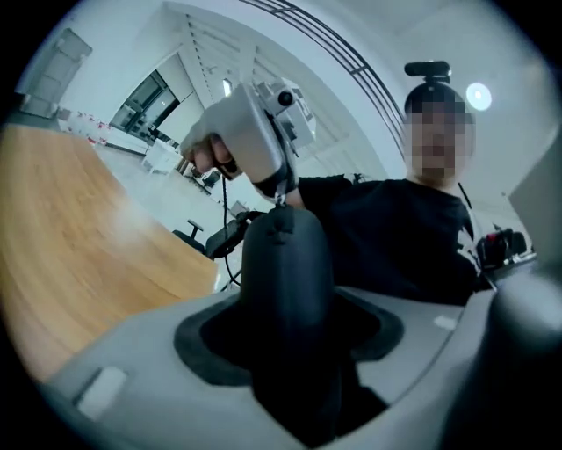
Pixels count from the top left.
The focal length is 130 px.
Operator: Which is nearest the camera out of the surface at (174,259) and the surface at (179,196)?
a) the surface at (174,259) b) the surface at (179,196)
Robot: a) the surface at (174,259)
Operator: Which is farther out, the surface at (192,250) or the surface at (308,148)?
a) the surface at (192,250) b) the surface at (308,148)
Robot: b) the surface at (308,148)
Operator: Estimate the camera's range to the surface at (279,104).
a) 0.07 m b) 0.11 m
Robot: b) 0.11 m
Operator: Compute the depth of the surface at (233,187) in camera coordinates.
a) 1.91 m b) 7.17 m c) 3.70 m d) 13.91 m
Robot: c) 3.70 m
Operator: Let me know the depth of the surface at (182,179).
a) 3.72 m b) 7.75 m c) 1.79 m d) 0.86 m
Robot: a) 3.72 m
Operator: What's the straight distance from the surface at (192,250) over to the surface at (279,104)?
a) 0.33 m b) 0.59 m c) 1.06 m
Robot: b) 0.59 m
